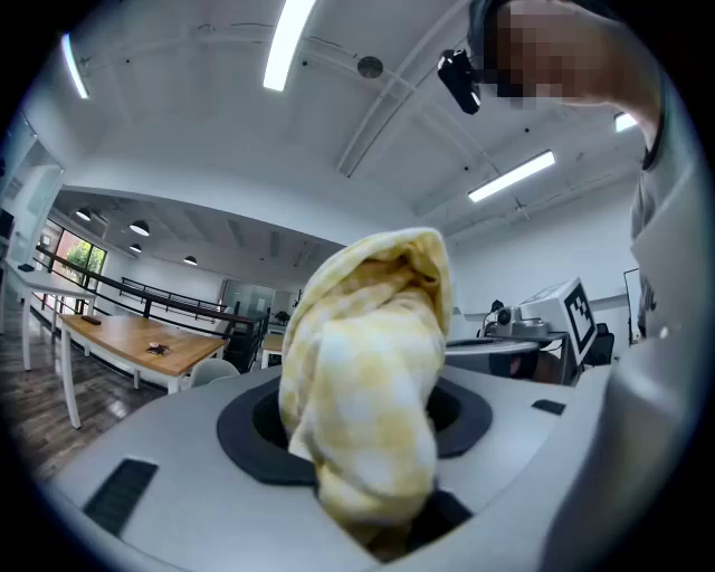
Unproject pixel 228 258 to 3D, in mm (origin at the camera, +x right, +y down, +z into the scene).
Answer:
(-5188, -981, 5915)

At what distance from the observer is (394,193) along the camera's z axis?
291.5 centimetres

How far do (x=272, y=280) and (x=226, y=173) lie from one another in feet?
18.265

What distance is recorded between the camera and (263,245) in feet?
19.754

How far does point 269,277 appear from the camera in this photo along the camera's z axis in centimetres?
673.2

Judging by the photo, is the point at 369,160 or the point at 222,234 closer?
the point at 369,160

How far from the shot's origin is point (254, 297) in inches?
263.58

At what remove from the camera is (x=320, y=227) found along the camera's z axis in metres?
2.149

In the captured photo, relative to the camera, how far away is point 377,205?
2.687 metres

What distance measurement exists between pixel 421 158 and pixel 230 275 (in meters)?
7.328

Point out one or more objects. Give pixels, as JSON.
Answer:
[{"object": "cloth", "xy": [369, 346]}]

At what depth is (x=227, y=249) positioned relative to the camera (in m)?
5.906

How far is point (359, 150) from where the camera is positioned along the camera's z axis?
6.883 feet

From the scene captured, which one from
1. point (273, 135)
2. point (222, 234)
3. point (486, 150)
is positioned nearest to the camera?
point (486, 150)

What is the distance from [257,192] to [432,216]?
3.088 meters

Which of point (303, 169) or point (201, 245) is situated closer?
point (303, 169)

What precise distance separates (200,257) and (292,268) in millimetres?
3887

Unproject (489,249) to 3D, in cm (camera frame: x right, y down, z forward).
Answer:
(270.5, -66.4, 284.3)
